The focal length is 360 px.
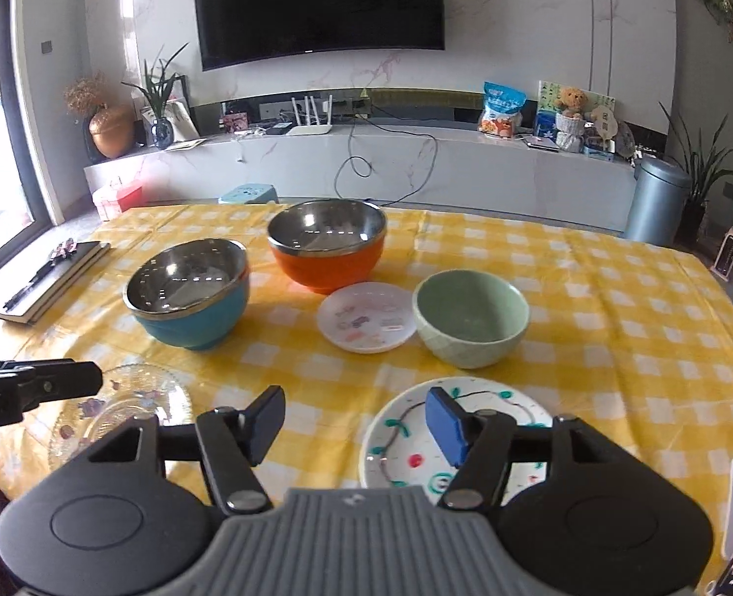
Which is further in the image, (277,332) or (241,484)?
(277,332)

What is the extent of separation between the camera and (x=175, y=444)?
7.7cm

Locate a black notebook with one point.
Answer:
(51, 281)

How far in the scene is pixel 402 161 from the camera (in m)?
1.532

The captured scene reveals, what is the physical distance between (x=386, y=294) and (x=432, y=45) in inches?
58.03

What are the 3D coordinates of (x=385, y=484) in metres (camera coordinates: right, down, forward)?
(0.013, 0.124, 0.223)

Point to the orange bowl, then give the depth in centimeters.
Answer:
(327, 251), 34.6 centimeters

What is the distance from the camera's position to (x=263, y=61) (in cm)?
157.9

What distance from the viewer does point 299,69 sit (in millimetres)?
1587

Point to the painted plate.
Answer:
(489, 402)

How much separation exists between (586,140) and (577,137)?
0.056 meters

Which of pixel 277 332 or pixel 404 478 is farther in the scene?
pixel 277 332

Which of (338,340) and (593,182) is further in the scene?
(593,182)

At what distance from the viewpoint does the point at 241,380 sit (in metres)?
0.311

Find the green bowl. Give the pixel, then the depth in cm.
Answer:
[470, 318], 34.3 cm

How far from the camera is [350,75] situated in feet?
5.170

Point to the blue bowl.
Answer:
[193,294]

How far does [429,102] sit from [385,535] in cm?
187.8

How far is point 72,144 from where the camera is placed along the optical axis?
181.3 cm

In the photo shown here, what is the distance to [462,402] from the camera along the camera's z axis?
10.94 inches

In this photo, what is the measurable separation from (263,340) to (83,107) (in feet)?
8.135

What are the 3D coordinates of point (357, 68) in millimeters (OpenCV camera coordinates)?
(-37, -1113, 1546)

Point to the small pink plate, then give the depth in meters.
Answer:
(367, 315), 0.371 meters
